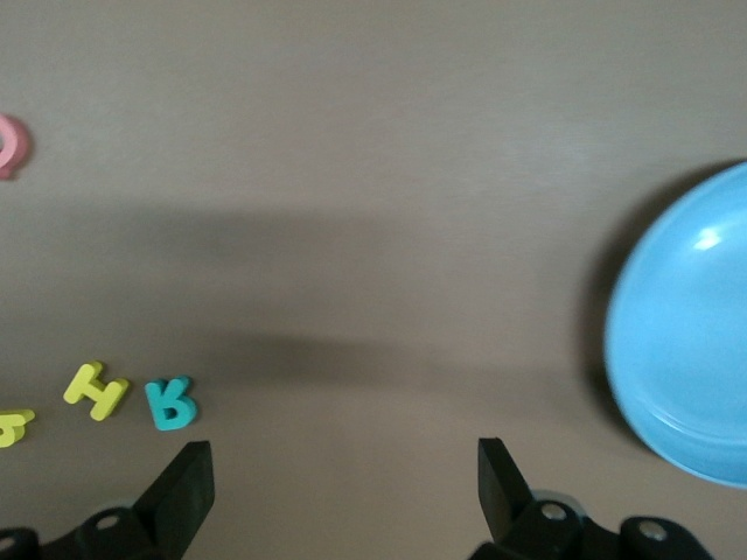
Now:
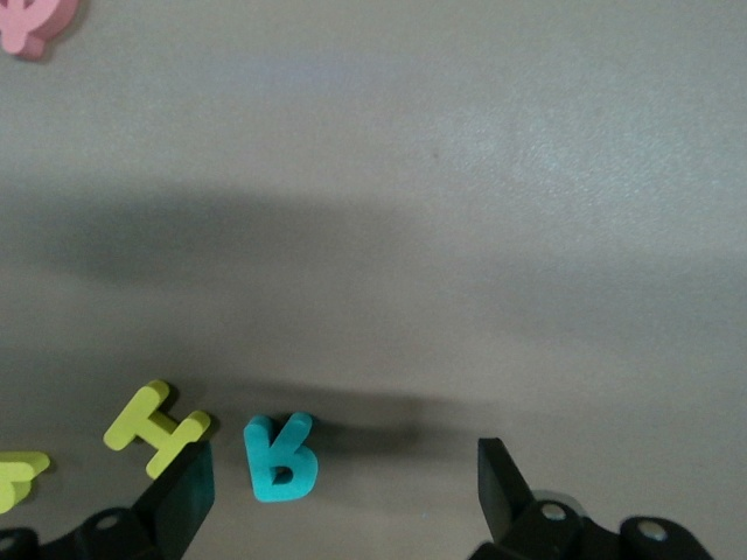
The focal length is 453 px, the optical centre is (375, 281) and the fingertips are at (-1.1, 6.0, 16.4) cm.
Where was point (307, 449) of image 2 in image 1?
[185, 397]
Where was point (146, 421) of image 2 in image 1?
[87, 385]
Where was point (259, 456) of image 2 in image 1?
[156, 402]
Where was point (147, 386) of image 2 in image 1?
[87, 364]
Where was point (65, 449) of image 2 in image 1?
[42, 405]
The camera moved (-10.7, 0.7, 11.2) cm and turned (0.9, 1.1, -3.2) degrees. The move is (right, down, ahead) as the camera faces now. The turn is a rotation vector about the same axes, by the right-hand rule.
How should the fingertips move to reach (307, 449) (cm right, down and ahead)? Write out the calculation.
Match in image 1: (185, 397)
Lens distortion: small
Without the rotation = (185, 397) rotated by (-0.9, -1.1, 3.2) degrees = (167, 394)
Disparity in x = 167 - 307 = -140 px
Pixels from centre = 167 - 375 = -208 px
Depth = (focal length · move right - pixels from centre · move ahead) / disparity = (453 · (-10.7) - (-208) · 11.2) / (-140) = (-4847.1 - (-2329.6)) / (-140) = -2517.5 / (-140) = 18.0 cm
Right of the camera = (x - centre x) · depth / focal length = (307 - 375) · 18.0 / 453 = -2.7 cm
Down from the camera = (y - centre y) · depth / focal length = (449 - 281) · 18.0 / 453 = 6.7 cm
Offset = (right, down, depth) - fingertips = (-2.7, 6.7, 18.0) - (-1.1, 6.0, 16.4) = (-1.6, 0.7, 1.6) cm
Between the fingers? no
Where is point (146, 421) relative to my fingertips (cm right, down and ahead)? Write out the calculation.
Match in image 1: (87, 385)
Lens distortion: small
Without the rotation = (87, 385) rotated by (-0.9, -1.1, 3.2) degrees = (68, 377)
Disparity in x = 68 - 146 = -78 px
Pixels from centre = 68 - 375 = -307 px
Depth = (focal length · move right - pixels from centre · move ahead) / disparity = (453 · (-10.7) - (-307) · 11.2) / (-78) = (-4847.1 - (-3438.4)) / (-78) = -1408.7 / (-78) = 18.1 cm
Right of the camera ≈ -9.3 cm
Down from the camera ≈ 5.7 cm
Offset = (right, down, depth) - fingertips = (-9.3, 5.7, 18.1) - (-1.1, 6.0, 16.4) = (-8.2, -0.3, 1.7) cm
Between the fingers? no
